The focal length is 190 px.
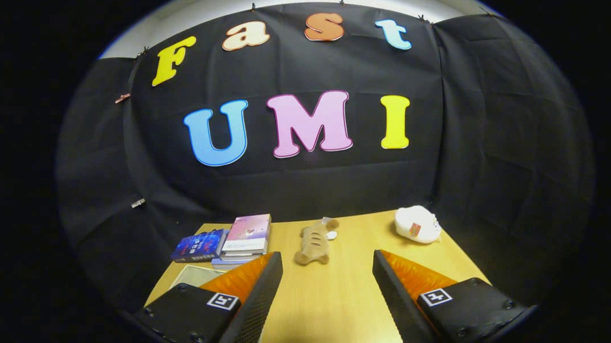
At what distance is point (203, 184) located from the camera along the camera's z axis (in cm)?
86.7

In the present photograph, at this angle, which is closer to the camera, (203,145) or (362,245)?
(362,245)

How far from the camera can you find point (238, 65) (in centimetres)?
68.4

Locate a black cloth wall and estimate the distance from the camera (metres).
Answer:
[323,186], 0.870 metres

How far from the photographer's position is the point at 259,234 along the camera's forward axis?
61.7cm

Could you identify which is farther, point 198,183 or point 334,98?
point 198,183

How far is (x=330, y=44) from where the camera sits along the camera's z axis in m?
0.658

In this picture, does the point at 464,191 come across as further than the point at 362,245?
Yes

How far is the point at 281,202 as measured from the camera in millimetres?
890

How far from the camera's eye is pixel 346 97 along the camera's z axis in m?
0.745

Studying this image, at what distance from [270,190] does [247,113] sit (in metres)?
0.418

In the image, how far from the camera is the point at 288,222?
85.6 centimetres

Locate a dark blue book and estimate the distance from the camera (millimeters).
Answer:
(200, 245), 627 millimeters

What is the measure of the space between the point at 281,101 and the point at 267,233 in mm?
608

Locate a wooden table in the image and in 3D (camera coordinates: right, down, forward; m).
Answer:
(329, 311), at (0.046, 0.406, 0.343)

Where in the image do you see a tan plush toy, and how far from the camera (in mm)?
(313, 244), 572 mm

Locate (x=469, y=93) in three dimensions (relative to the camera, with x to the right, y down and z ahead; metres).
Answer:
(0.791, -0.475, 0.576)

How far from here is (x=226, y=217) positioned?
3.096 ft

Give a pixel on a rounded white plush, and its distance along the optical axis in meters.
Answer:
(417, 224), 0.507 meters

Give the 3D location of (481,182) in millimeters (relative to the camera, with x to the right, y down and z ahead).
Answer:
(870, 48, 626)

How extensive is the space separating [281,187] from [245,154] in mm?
244

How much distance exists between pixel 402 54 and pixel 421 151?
603mm
